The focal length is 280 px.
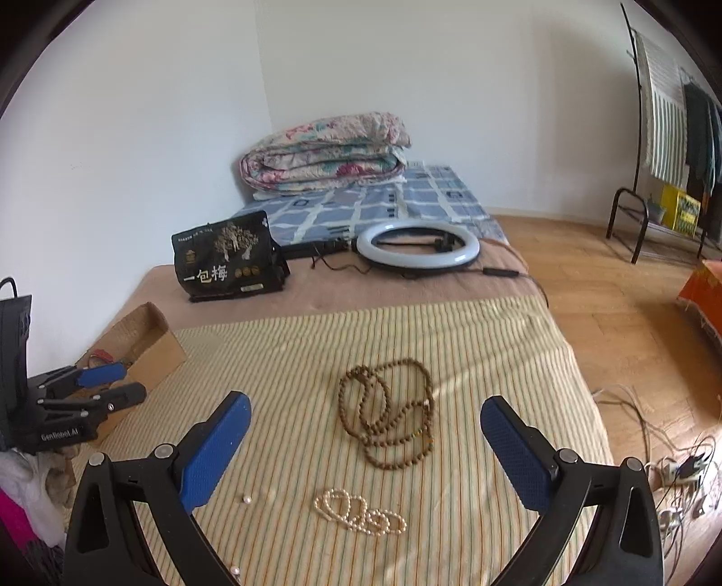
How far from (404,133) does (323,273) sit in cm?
81.0

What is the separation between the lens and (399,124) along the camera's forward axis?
0.977 m

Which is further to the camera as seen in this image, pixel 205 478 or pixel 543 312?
pixel 543 312

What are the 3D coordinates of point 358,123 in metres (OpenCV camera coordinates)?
(-0.019, -0.746, 0.911)

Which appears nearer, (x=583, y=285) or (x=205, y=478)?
(x=205, y=478)

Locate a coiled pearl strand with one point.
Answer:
(359, 519)

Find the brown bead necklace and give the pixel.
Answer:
[388,419]

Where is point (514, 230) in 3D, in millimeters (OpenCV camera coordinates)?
(855, -468, 1354)

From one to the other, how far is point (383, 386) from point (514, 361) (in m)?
0.166

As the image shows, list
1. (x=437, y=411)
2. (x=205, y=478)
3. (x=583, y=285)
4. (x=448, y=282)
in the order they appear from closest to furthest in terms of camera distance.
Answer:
(x=205, y=478) → (x=437, y=411) → (x=448, y=282) → (x=583, y=285)

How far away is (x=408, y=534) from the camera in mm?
181

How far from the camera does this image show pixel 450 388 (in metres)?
0.295

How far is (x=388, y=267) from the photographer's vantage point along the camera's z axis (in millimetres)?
480

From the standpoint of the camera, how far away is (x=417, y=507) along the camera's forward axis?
20.0 cm

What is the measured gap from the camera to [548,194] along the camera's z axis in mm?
1361

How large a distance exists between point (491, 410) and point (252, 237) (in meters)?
0.473

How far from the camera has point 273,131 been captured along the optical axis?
1.344 m

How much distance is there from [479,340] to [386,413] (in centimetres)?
16.0

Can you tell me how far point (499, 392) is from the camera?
0.915 ft

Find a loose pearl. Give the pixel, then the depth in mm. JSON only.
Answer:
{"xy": [247, 499], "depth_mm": 214}
